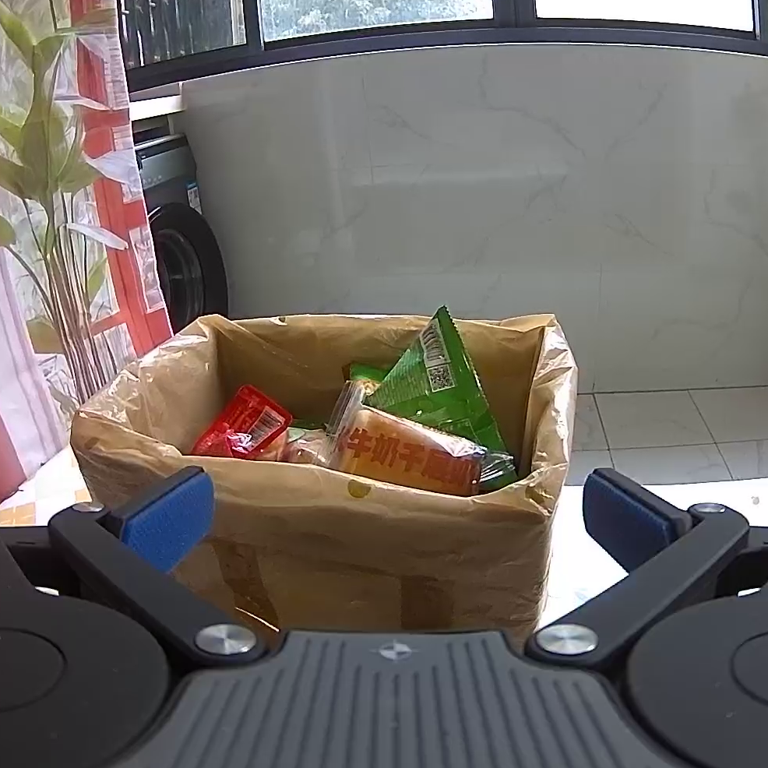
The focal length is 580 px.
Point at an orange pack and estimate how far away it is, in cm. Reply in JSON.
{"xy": [412, 459], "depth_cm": 32.2}
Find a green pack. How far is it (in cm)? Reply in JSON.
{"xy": [439, 385], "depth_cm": 37.9}
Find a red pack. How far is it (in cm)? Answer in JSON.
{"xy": [244, 424], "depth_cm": 43.1}
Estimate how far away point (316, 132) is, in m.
1.45
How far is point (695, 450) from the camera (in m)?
1.32
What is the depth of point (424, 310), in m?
1.61
